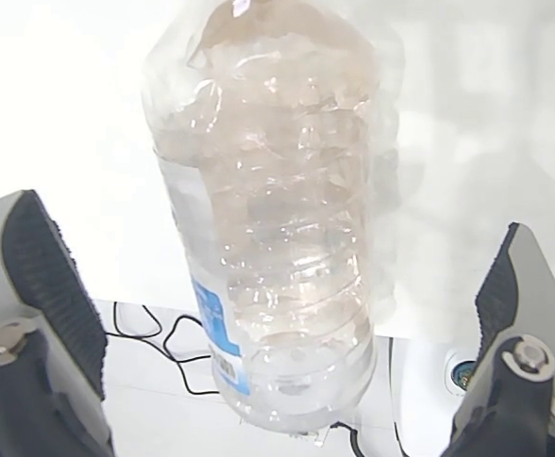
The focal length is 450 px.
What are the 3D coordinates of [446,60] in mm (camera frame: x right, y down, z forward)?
(56, -55, 144)

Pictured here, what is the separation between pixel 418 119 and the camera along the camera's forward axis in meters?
0.157

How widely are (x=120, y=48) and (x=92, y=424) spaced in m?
0.135

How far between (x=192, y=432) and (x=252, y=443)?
20.4 cm

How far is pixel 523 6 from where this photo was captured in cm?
12.9

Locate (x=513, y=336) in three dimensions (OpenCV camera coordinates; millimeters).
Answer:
(46, 21, 88)

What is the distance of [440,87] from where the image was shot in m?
0.149

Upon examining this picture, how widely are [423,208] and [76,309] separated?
129mm

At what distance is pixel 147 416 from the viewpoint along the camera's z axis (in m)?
1.496

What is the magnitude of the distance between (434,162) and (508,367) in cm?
9.8

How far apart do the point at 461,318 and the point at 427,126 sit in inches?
3.65

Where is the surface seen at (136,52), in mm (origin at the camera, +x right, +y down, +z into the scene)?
(-53, -67, 165)

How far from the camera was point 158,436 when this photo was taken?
1540mm

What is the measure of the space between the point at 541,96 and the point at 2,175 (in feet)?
0.772

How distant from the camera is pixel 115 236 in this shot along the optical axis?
0.736ft

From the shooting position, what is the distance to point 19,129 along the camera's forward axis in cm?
19.9

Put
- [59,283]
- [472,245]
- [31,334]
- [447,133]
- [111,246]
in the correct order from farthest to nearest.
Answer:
[111,246]
[472,245]
[447,133]
[59,283]
[31,334]

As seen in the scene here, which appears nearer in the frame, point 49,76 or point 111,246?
point 49,76

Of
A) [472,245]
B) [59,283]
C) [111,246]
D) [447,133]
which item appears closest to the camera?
[59,283]

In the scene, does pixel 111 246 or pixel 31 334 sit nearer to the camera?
pixel 31 334

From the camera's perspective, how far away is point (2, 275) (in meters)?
0.092

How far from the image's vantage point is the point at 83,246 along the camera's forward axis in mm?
235

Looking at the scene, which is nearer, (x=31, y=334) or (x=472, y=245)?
(x=31, y=334)
